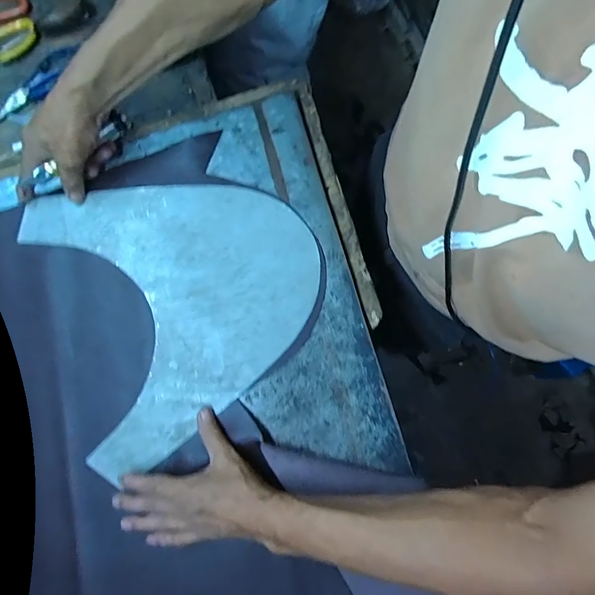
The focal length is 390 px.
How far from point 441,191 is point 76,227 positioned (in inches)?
15.94

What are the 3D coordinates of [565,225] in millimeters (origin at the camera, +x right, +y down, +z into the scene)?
(156, -42, 226)

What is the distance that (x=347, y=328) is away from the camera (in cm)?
44.1

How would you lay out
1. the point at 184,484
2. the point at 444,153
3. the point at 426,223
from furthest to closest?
the point at 184,484 → the point at 426,223 → the point at 444,153

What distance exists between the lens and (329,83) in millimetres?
1458

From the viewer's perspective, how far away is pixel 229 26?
13.21 inches

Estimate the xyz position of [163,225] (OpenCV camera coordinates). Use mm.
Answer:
(-158, -85, 459)

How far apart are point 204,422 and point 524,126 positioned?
0.38 meters

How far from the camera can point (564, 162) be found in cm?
21.3

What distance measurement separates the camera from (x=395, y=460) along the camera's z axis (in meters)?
0.42

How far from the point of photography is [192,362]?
439 millimetres

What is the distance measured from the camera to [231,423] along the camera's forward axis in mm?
428

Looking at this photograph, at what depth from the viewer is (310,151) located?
0.47 meters

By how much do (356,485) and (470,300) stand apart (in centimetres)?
22.0

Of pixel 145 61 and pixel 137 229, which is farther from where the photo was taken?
pixel 137 229

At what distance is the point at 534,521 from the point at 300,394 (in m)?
0.24

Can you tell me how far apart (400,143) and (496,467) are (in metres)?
1.32

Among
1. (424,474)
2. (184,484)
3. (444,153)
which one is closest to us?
(444,153)

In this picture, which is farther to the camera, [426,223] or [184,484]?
[184,484]

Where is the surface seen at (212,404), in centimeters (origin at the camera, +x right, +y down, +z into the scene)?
(-9.4, 11.9, 43.4)

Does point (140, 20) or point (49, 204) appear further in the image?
point (49, 204)

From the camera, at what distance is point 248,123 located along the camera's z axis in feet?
1.53

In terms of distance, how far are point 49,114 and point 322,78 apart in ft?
4.22
